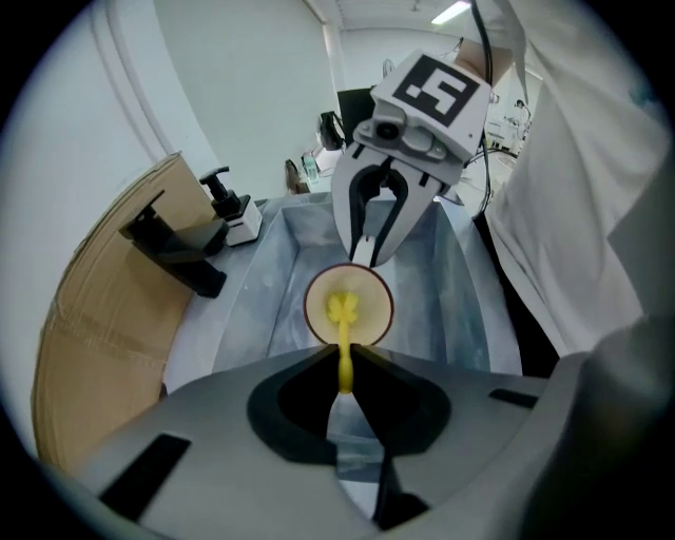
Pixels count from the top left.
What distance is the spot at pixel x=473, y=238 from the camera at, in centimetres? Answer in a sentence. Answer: From the viewpoint of this photo, the spot at pixel x=473, y=238 is 21.1 centimetres away.
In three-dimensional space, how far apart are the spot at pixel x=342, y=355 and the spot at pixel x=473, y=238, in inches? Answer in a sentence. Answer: The straight-line distance between the spot at pixel x=342, y=355 and the spot at pixel x=473, y=238 is 10.4 inches.
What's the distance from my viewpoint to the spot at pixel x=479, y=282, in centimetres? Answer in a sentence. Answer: The z-distance from the camera to the spot at pixel x=479, y=282 is 17.3 centimetres.
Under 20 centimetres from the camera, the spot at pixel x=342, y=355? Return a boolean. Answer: true
